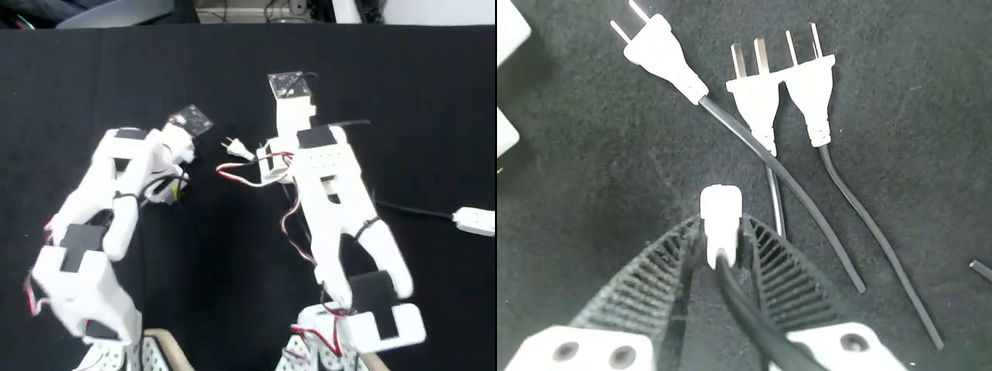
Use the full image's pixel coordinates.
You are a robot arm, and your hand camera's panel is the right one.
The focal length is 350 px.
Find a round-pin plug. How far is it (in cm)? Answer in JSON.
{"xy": [661, 52], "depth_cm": 15.8}
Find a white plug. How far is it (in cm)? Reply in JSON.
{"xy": [720, 217], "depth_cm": 12.4}
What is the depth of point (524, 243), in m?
0.19
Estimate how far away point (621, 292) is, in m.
0.09
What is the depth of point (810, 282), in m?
0.10
